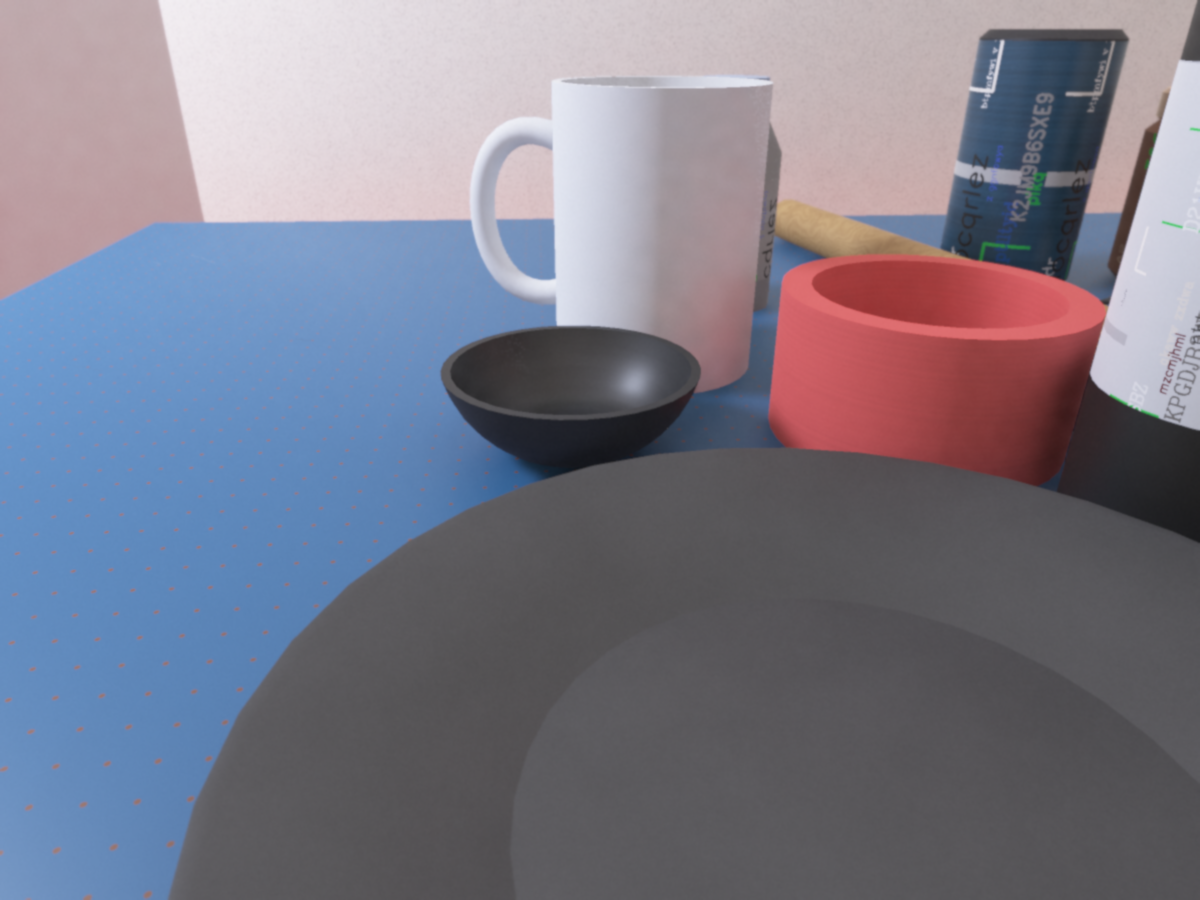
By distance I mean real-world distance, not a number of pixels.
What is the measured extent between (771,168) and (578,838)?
315 mm

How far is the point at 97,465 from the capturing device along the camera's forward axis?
0.257 meters

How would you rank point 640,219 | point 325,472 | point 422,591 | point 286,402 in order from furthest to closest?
point 286,402, point 640,219, point 325,472, point 422,591

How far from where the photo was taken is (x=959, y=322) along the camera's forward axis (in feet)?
0.977

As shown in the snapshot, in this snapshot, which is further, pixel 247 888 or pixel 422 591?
pixel 422 591

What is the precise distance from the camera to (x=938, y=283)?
296 mm

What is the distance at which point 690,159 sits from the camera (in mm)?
272

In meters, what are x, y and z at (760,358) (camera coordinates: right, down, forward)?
(0.066, -0.038, 0.344)

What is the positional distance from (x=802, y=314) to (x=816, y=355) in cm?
1.3

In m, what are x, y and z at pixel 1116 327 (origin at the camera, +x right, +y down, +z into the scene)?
(0.127, -0.030, 0.205)

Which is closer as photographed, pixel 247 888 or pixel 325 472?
pixel 247 888

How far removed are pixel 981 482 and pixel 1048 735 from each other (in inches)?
2.80

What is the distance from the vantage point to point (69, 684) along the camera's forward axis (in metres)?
0.171

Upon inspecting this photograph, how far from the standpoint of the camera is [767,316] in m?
0.395

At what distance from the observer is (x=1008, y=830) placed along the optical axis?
0.136 metres

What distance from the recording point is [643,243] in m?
0.284

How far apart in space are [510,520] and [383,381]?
147 mm
